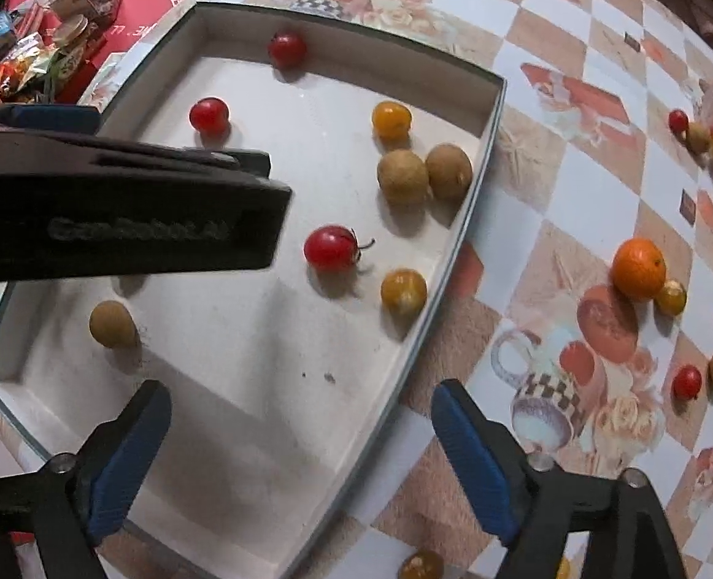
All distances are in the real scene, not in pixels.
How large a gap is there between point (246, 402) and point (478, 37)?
0.281 m

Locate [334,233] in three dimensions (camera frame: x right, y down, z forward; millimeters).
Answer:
(-10, -25, 166)

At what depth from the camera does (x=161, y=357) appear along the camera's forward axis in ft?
0.561

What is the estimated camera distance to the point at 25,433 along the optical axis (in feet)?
0.435

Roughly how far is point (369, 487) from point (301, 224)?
13.6 cm

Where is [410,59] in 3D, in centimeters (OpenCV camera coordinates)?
(3.6, -13.2, 18.9)

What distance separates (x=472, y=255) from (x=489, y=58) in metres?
0.147

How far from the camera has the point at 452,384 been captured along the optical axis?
11.5cm

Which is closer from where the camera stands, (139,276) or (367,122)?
(139,276)

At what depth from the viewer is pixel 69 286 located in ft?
0.584

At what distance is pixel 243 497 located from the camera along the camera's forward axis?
16.1 cm

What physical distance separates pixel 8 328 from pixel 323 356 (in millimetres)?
190

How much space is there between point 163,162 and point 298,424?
135 mm

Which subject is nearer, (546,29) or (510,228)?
(510,228)

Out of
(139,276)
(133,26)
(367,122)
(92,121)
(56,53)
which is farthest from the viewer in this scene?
(133,26)

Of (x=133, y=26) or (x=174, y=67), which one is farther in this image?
(x=133, y=26)

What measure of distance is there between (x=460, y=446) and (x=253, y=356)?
0.363ft

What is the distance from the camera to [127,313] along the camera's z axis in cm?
16.3

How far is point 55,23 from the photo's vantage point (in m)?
0.453

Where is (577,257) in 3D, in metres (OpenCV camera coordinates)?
(0.128, -0.018, 0.191)

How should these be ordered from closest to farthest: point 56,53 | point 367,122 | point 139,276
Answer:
point 139,276 < point 367,122 < point 56,53

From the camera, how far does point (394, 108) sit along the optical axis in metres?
0.183

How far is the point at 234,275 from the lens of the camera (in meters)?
0.181
